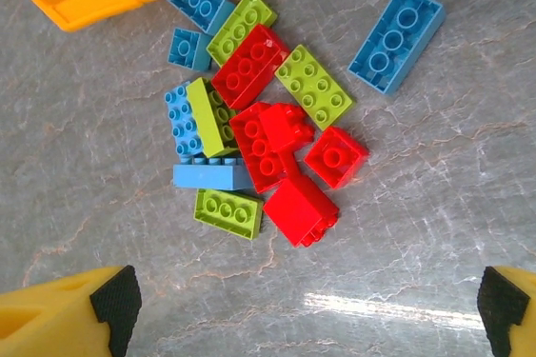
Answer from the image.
After a left-right flip of the image, is the long blue brick at [398, 36] to the left or right of the red brick at [301, 208]?
a: left
b: right
Answer: a: left
Suppose the long blue brick at [398, 36] is pushed on its left side, camera view. Does it slide toward the red brick at [301, 208]?
a: no
b: yes
Answer: a: no
With y growing downward, would a filter keeping objects whose y is greater than the y of the long blue brick at [398, 36] keep the red brick at [301, 208]?
a: no
b: yes
Answer: b: yes
